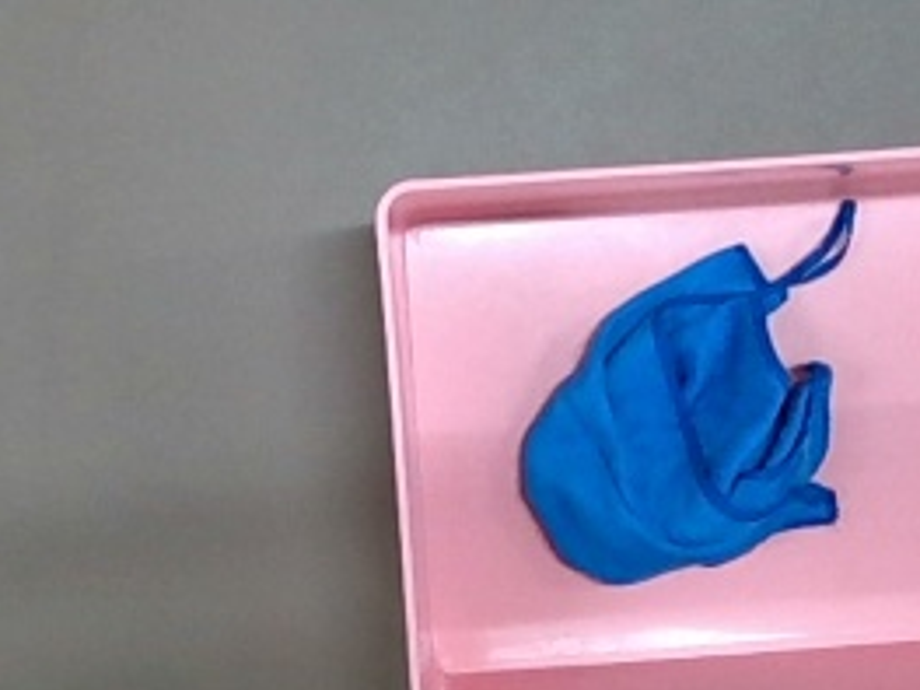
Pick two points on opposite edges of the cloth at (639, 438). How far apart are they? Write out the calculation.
Actual size ≈ 15.0 cm
Opposite edges: (521, 485), (827, 366)
Apparent size = √((827 − 521)² + (485 − 366)²) = 328 px
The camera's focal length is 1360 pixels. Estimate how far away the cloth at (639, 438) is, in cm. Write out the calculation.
Depth = focal length × actual size ÷ apparent size = 1360 × 15.0 ÷ 328 = 62.2 cm
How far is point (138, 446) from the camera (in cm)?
64.1
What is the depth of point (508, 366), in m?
0.634
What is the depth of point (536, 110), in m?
0.618
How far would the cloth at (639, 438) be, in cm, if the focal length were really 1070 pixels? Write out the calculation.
Depth = focal length × actual size ÷ apparent size = 1070 × 15.0 ÷ 328 = 48.9 cm
